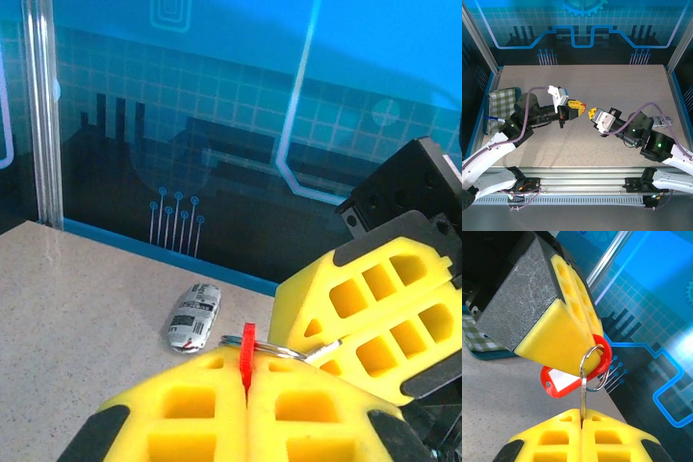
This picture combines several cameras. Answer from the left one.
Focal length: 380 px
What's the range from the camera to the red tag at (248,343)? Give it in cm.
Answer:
8.4 centimetres.
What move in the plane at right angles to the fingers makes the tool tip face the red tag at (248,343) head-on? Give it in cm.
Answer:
0.0 centimetres to the right, then 1.2 centimetres up.
